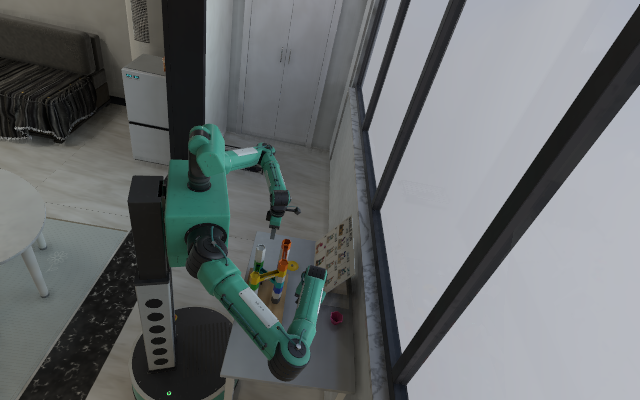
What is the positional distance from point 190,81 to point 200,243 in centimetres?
216.0

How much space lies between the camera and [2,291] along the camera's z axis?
2230mm

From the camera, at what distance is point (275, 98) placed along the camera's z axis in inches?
157.45

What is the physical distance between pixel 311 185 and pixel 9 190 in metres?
2.408

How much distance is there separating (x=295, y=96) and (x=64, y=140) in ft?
7.647

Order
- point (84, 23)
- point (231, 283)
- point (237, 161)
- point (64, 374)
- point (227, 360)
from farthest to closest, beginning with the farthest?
point (84, 23) > point (64, 374) > point (237, 161) > point (227, 360) > point (231, 283)

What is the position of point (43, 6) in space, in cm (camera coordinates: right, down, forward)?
(-278.8, -195.1, 362.2)

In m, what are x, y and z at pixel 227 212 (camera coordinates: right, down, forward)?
(-0.305, 0.041, 1.184)

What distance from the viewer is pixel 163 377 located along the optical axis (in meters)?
1.794

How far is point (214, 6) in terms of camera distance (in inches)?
112.59

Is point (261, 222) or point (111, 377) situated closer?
point (111, 377)

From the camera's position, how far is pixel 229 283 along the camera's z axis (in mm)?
1061

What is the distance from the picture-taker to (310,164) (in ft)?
13.432

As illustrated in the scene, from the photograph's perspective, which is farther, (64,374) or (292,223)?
(292,223)

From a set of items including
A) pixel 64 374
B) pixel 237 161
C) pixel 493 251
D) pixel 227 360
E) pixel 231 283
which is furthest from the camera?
pixel 64 374

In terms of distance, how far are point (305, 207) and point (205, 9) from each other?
1.831m

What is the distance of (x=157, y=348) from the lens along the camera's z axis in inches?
66.25

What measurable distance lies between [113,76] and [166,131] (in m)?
1.406

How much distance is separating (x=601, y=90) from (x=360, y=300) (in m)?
1.345

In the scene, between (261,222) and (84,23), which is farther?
(84,23)

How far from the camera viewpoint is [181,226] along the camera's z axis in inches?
45.45

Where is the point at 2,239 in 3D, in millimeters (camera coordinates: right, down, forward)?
(-1691, 210, 1914)

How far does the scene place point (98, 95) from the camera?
154.36 inches
